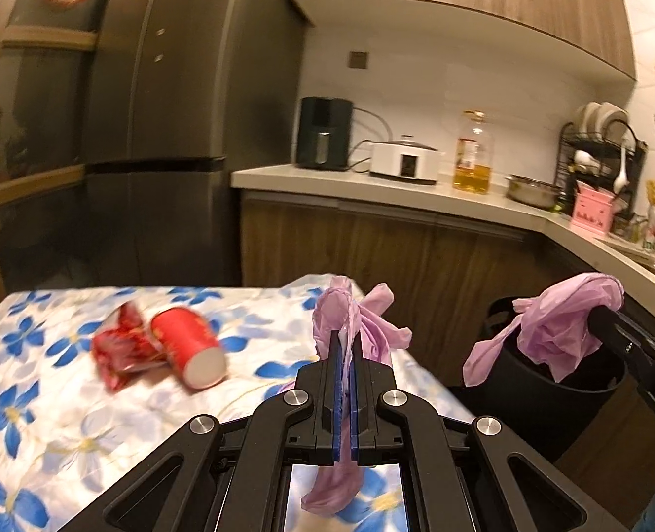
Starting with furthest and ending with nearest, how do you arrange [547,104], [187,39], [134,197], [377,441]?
[547,104] → [134,197] → [187,39] → [377,441]

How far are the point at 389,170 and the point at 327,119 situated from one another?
332mm

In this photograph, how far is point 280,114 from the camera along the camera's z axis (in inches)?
45.29

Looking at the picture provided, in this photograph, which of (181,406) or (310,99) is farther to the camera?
(310,99)

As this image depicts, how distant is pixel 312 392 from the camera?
0.281ft

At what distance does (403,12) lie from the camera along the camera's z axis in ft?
2.845

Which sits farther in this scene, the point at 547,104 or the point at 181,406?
the point at 547,104

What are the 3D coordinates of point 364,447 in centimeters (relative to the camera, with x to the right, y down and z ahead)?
(0.9, 4.6, 6.5)

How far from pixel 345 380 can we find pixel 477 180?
1.182m

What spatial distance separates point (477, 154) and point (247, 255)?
3.113 feet

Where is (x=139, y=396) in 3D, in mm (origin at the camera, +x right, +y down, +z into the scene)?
(-201, 136, 250)

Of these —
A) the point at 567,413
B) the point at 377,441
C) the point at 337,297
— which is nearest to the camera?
the point at 377,441

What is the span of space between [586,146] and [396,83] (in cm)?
92.8

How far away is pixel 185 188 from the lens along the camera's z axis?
0.817m

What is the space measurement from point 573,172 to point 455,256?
846 mm

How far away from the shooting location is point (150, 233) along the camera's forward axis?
0.903m

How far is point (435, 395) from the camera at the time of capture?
0.300 meters

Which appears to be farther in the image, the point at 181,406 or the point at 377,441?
the point at 181,406

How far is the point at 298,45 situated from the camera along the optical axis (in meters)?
1.116

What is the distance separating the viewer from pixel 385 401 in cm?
7.7

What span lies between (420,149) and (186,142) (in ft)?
2.572

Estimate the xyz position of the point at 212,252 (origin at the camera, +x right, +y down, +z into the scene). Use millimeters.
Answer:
(-355, -42, 879)

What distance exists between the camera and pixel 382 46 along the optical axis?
1.120m
